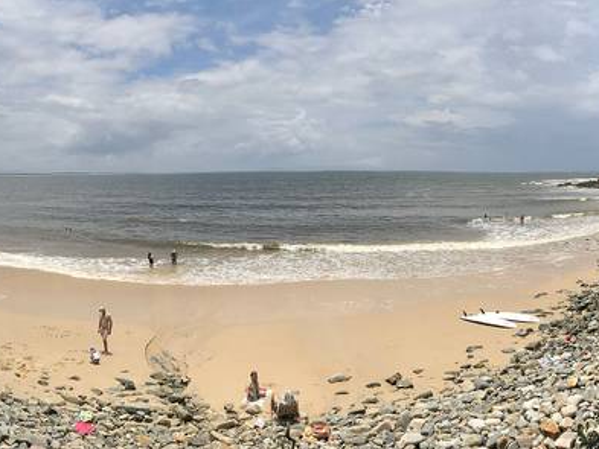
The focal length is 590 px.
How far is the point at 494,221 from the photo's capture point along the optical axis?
56400 mm

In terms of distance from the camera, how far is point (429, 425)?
10.4 metres

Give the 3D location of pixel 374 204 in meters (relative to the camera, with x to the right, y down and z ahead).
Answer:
(9.83, -2.67, 80.42)

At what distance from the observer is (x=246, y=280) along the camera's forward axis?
87.1 feet

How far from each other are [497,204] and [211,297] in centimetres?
6508

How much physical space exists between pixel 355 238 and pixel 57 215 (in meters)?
35.4

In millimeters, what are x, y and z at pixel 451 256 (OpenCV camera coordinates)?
(8297, 1763, 33339)

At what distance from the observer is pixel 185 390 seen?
13687 mm

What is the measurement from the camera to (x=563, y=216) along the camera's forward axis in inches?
2341

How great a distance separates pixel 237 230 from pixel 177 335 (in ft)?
107

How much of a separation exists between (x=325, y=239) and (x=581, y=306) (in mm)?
25263

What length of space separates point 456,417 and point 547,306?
1137 centimetres

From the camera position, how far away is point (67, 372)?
14.2 metres

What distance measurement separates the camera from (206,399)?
13.3m

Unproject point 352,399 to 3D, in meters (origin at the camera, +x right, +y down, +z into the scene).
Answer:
(1.15, 3.90, 13.27)

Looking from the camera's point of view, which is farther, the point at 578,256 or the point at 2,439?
the point at 578,256

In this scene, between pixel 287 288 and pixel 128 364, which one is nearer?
pixel 128 364

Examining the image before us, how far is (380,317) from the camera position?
64.9 feet

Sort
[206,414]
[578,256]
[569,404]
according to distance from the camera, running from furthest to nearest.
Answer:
[578,256]
[206,414]
[569,404]

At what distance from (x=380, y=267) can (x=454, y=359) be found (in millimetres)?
14701

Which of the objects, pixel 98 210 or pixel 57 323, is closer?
pixel 57 323

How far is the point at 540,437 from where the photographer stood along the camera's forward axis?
8518mm

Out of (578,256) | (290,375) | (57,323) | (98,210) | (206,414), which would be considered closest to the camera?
(206,414)
